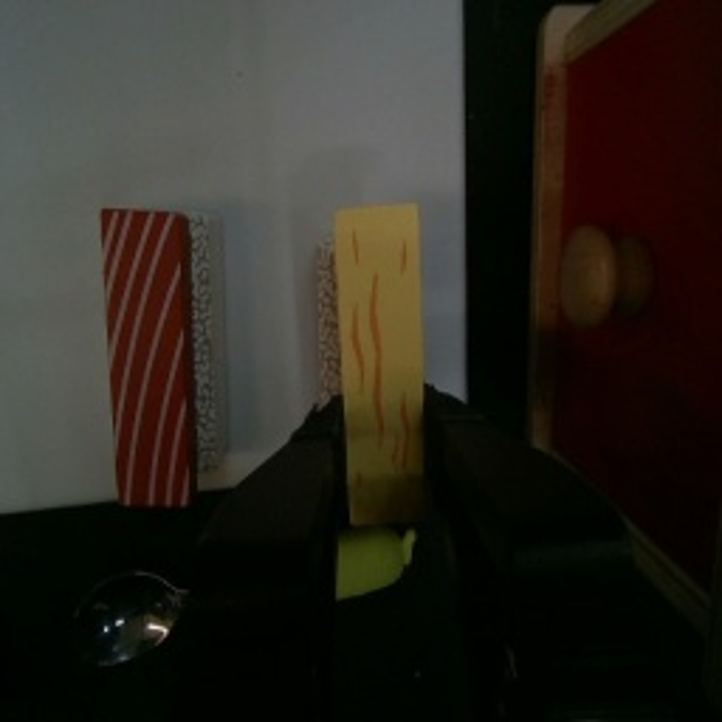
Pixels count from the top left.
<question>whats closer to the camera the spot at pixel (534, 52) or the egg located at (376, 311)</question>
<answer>Between the spot at pixel (534, 52) and the egg located at (376, 311), the one more in the foreground is the egg located at (376, 311).</answer>
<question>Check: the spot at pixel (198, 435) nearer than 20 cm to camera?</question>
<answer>Yes.</answer>
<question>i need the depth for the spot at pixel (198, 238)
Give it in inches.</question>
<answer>Along the camera's viewing axis, the spot at pixel (198, 238) is 6.3 in out.</answer>
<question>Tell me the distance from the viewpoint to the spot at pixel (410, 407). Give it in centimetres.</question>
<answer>The camera sees the spot at pixel (410, 407) at a depth of 13.3 cm.</answer>
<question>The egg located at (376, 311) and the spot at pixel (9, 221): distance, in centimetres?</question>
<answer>Going straight from the egg located at (376, 311) to the spot at pixel (9, 221) covers 14.8 cm.</answer>
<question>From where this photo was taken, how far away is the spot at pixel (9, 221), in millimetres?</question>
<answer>The spot at pixel (9, 221) sits 169 mm from the camera.</answer>
